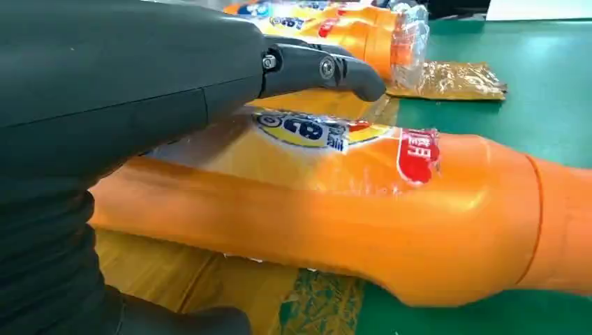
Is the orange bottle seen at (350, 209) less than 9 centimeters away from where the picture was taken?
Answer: no
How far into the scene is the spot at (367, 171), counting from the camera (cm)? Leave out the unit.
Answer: 13
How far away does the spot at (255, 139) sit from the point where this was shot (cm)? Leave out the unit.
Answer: 14
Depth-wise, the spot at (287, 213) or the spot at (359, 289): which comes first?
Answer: spot at (287, 213)
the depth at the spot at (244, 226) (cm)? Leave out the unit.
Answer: 14
